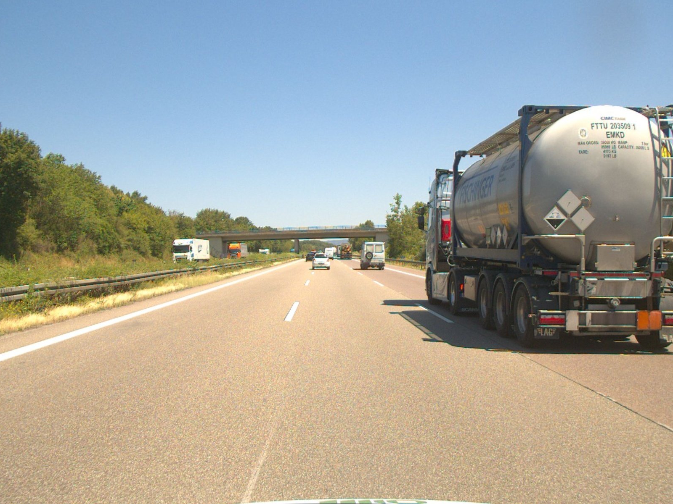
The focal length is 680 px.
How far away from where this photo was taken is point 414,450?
5394 millimetres

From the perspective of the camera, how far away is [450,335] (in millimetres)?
13143

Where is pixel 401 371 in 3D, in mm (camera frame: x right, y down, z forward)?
(867, 1515, 8990)

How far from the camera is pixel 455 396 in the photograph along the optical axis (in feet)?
24.2

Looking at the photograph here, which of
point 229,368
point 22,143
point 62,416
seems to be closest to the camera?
point 62,416

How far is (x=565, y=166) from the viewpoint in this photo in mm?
9858

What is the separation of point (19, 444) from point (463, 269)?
15.5m

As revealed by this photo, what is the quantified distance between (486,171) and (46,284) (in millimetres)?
11500

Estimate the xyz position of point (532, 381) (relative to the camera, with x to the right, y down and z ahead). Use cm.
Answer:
(240, 152, 834)

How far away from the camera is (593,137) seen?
9.77 metres

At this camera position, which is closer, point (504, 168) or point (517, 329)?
point (517, 329)

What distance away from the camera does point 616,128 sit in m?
9.71

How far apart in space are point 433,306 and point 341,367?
442 inches

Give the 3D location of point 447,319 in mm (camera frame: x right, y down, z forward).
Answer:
(2673, 1552, 16337)

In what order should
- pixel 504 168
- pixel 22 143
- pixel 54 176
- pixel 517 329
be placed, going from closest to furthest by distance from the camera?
pixel 517 329 < pixel 504 168 < pixel 22 143 < pixel 54 176

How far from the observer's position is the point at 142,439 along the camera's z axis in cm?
565

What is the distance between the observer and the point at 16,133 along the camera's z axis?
63233mm

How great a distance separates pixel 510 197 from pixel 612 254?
3159 mm

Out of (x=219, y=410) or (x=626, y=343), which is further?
(x=626, y=343)

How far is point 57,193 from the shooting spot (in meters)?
73.8

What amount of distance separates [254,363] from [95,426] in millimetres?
3589

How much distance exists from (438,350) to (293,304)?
10056 mm
